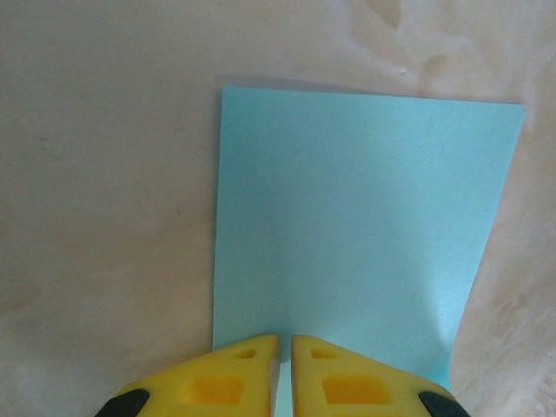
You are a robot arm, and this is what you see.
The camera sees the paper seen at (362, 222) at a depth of 9.2 centimeters.
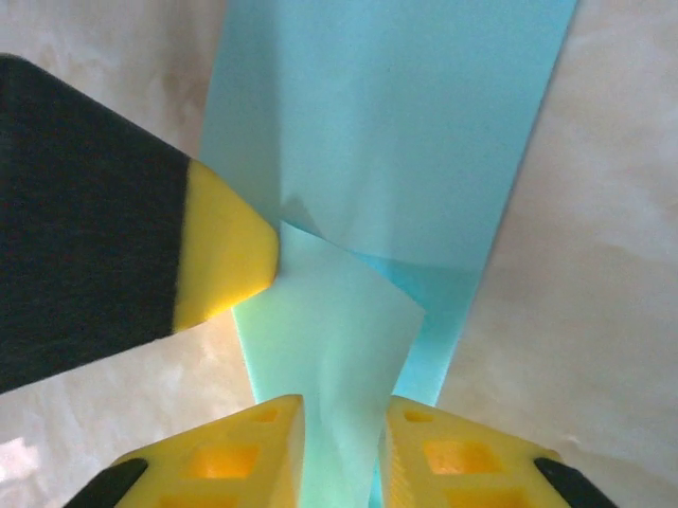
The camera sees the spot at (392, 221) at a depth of 10.0 centimeters.
